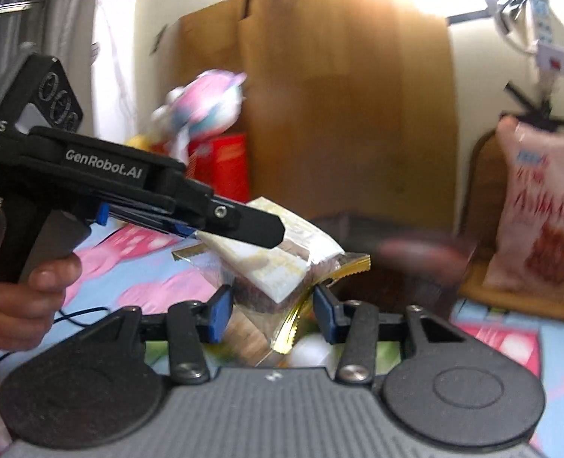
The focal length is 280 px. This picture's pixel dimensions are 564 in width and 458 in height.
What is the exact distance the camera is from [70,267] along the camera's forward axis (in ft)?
0.421

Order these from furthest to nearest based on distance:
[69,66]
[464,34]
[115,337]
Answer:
[69,66]
[464,34]
[115,337]

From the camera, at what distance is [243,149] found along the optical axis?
0.559 m

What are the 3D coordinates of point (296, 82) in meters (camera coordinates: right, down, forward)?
(0.028, -0.268, 0.463)

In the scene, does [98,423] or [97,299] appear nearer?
[98,423]

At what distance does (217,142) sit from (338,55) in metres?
0.269

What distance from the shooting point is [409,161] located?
0.403 meters

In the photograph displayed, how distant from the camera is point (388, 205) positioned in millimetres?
454

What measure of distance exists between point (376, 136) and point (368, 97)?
0.213 ft

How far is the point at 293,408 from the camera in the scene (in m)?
0.046

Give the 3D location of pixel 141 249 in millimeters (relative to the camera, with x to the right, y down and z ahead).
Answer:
(-262, 40, 475)

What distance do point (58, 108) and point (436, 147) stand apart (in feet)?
1.500

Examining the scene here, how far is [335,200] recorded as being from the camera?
50.4 cm

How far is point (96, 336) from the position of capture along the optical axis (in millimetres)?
64

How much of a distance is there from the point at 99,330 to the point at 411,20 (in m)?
0.501

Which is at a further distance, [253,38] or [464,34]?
[253,38]

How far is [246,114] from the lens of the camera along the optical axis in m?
0.550

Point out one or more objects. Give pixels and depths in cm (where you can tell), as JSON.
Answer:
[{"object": "pink printed snack bag", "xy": [541, 216]}, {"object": "red box", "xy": [223, 164], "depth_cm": 51.3}, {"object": "pink plush toy", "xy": [208, 100], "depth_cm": 45.9}]
